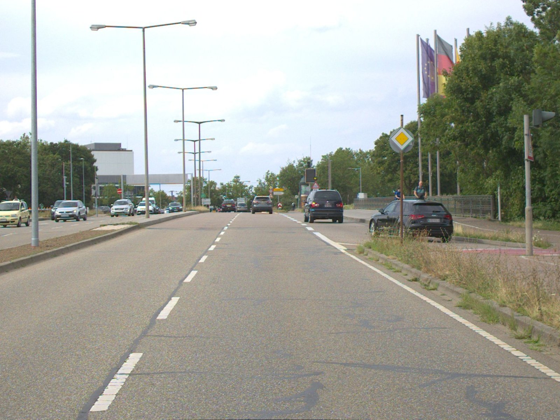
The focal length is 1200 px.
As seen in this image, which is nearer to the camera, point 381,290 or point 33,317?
point 33,317

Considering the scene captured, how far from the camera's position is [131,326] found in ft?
44.7

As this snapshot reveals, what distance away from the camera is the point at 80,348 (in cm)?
1171

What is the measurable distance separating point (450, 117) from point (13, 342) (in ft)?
147

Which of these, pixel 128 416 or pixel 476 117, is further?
pixel 476 117

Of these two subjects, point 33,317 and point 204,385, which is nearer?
point 204,385

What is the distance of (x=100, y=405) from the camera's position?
28.7 ft

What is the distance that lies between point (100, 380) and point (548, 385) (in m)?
3.65

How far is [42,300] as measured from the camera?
16703 mm

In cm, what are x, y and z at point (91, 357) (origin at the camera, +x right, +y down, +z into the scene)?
(-174, 135, 1105)

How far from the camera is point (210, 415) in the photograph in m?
8.29

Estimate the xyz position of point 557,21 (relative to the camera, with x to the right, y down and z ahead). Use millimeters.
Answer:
(11058, -7466, 48010)

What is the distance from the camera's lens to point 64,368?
34.4 ft

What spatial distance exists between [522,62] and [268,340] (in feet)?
130

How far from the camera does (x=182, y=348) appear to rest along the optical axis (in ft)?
38.6

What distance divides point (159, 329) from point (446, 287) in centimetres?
648

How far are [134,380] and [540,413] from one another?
3235mm

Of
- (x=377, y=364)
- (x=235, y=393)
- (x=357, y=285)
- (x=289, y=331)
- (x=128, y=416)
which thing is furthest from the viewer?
(x=357, y=285)

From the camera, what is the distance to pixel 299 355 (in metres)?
11.3

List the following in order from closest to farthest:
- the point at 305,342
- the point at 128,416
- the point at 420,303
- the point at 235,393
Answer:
1. the point at 128,416
2. the point at 235,393
3. the point at 305,342
4. the point at 420,303

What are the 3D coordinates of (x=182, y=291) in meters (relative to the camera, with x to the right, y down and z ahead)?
(-1.49, 1.23, 18.27)

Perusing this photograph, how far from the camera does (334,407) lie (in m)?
8.60

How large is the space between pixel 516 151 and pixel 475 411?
139 feet
